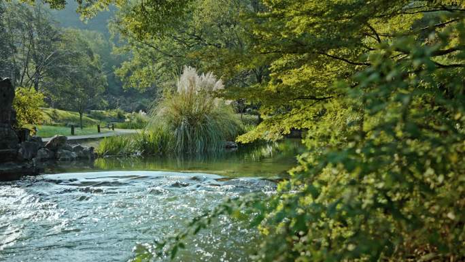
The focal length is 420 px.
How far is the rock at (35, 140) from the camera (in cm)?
1073.4
